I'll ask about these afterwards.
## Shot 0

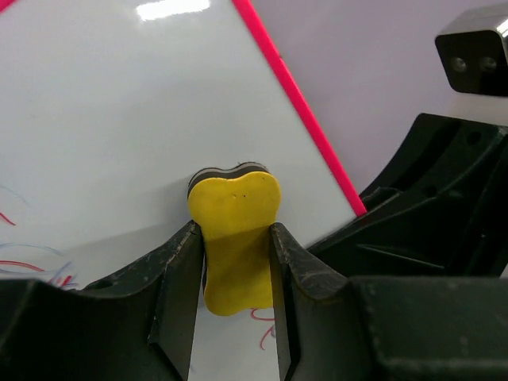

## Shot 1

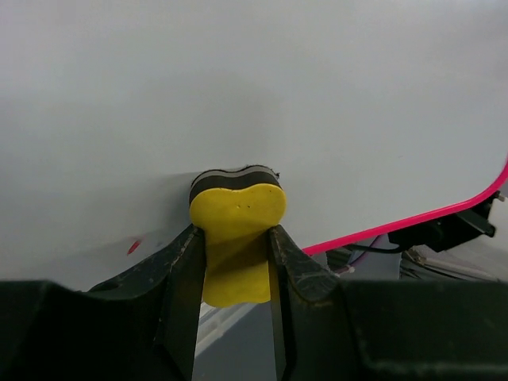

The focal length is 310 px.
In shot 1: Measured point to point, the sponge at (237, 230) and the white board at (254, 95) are 58 millimetres apart.
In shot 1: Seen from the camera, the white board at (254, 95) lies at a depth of 126 millimetres.
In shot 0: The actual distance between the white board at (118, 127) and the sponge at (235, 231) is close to 65 millimetres.
